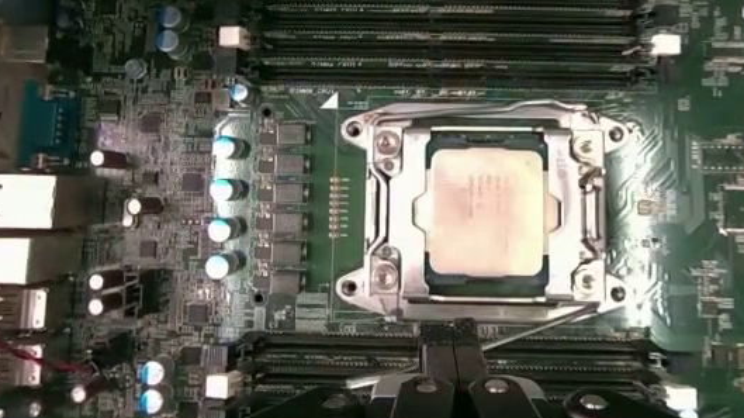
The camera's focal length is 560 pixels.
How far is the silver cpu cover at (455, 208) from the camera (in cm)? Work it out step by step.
Real span ~ 8.3 cm
Endpoints: (366, 207), (605, 212)
Apparent span = sqrt((605 - 366)**2 + (212 - 207)**2) = 239 px
Distance from the camera = focal length * real span / apparent span = 560 * 8.3 / 239 = 19.4 cm
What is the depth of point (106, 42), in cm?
20.6
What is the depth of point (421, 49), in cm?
20.2
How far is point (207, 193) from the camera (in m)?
0.20
